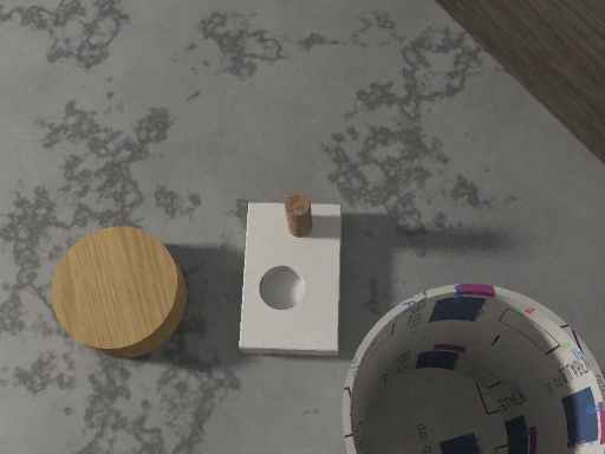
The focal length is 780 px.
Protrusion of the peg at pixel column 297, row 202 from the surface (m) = 0.029
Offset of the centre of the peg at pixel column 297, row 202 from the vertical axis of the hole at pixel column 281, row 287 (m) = 0.030
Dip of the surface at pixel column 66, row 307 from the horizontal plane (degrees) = 0
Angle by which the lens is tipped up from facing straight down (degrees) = 20
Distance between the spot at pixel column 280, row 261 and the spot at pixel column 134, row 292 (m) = 0.066
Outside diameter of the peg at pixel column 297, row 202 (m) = 0.011
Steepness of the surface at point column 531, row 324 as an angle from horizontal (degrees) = 88
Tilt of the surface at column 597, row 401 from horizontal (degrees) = 87
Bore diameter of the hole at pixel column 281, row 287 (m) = 0.020
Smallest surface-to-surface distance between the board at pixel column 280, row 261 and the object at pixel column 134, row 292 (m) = 0.027
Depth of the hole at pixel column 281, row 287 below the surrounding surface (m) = 0.008
